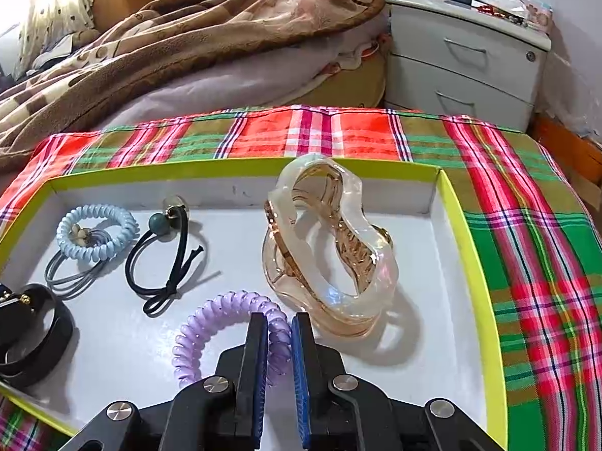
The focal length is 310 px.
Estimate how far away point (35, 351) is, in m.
0.118
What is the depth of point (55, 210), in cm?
20.1
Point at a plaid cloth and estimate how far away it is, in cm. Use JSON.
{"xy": [536, 250], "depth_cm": 14.2}
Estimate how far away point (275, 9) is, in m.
0.737
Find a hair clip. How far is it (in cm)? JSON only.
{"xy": [313, 179], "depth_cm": 15.7}
